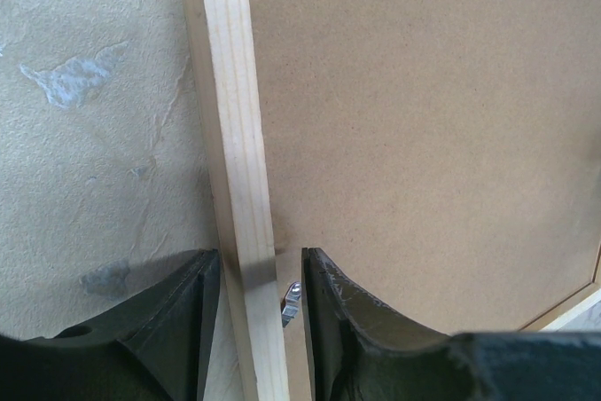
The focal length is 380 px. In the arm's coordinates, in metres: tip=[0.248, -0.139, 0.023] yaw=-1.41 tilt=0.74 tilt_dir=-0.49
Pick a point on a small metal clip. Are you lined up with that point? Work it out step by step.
Small metal clip: at (290, 302)
Spot straight below the gripper: (261, 256)
Offset right in the picture ≈ 0.018 m
Offset up in the picture ≈ -0.030 m
Picture right, in the arm's axes = (cos(yaw), sin(yaw)) = (cos(-1.41), sin(-1.41)) = (0.160, -0.987)
Picture up, in the arm's axes = (-sin(yaw), cos(yaw)) = (0.987, 0.160)
Move = offset right × picture right + offset up × picture up = 0.018 × (0.160, -0.987) + (-0.030) × (0.987, 0.160) = (-0.027, -0.023) m
Target = tip + move = (0.248, -0.139) + (-0.027, -0.023) = (0.221, -0.162) m
Length of the move = √((-0.027)² + (-0.023)²) = 0.035 m
Lined up (within 0.02 m)? 0.035 ≥ 0.02, so no
